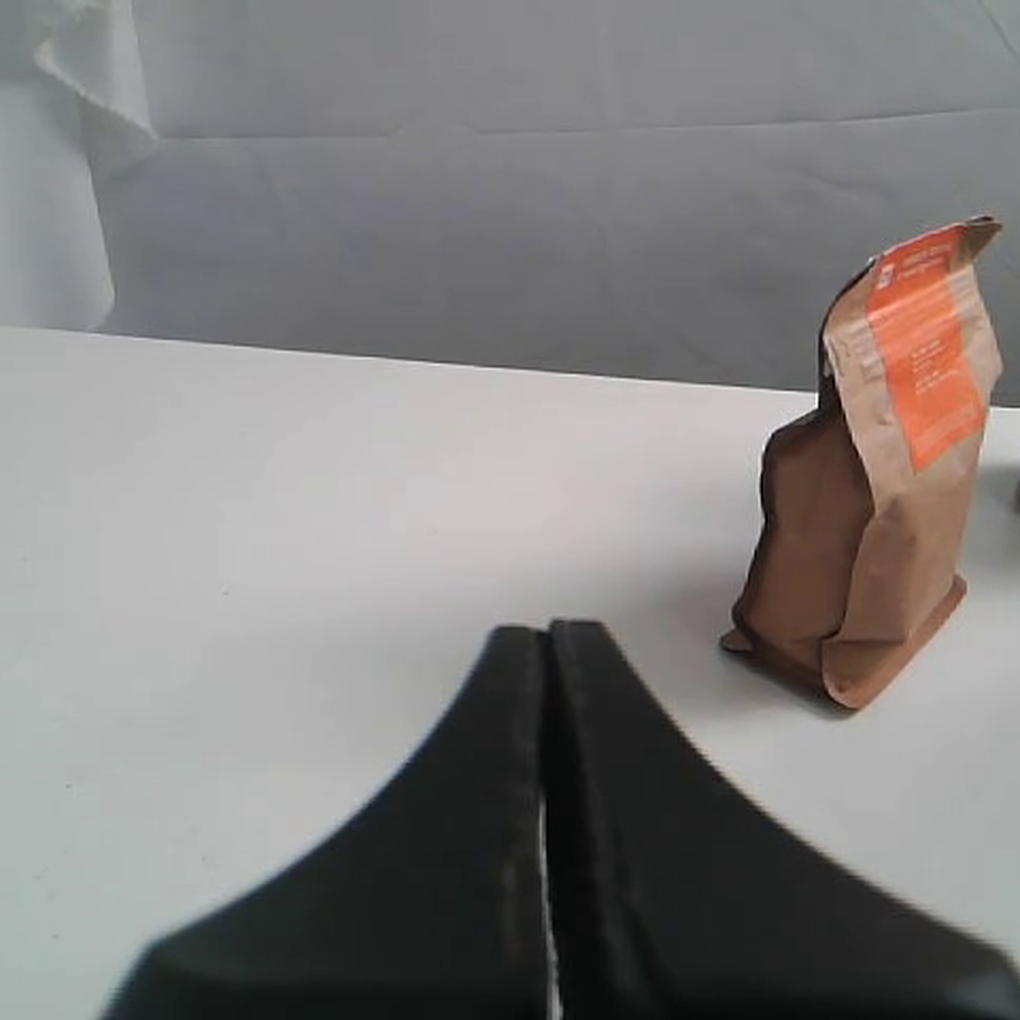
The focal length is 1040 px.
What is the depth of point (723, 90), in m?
0.779
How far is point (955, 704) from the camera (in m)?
0.412
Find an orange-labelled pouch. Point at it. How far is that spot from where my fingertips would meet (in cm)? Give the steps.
Where the fingertips would meet: at (552, 741), depth ≈ 12.0 cm
Orange-labelled pouch: at (872, 479), depth ≈ 35.9 cm
Forward = object depth − fingertip depth = 35.9 − 12.0 = 23.9 cm
Right of the fingertips ≈ 11.3 cm
Down from the fingertips ≈ -2.6 cm
Straight-line distance = √(forward² + right² + down²) = √(23.9² + 11.3² + (-2.6)²) = 26.6 cm
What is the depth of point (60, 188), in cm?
82.8
